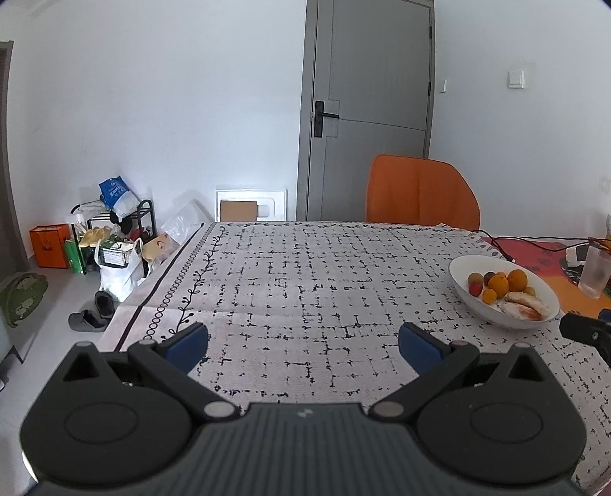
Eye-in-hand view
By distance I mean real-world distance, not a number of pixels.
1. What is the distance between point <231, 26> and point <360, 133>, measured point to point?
111.4 centimetres
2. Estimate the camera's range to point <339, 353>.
29.8 centimetres
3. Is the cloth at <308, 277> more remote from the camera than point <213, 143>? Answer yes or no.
No
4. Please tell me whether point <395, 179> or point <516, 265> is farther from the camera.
Point <395, 179>
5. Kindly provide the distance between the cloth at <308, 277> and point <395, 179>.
63.2 centimetres
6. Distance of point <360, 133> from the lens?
175.0 centimetres
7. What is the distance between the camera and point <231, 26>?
139.0 centimetres
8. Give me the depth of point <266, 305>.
37.5 centimetres
